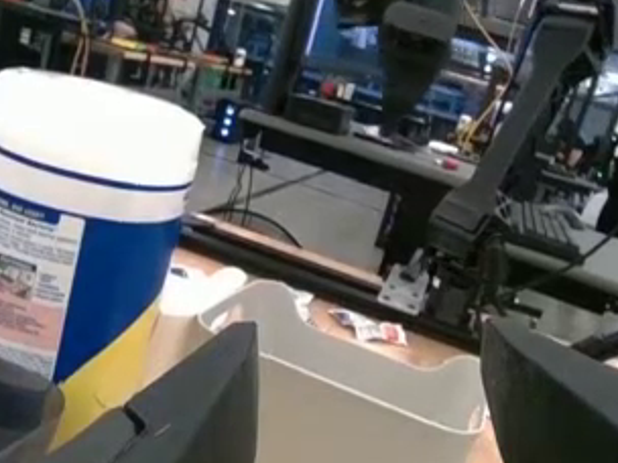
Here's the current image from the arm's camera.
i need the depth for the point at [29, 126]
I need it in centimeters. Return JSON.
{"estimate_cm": 23.9}

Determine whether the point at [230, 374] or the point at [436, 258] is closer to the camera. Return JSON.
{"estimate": "point at [230, 374]"}

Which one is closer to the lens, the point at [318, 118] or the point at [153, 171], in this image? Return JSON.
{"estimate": "point at [153, 171]"}

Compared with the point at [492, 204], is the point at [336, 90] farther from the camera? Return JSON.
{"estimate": true}

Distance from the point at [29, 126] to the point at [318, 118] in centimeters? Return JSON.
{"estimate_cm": 89.7}

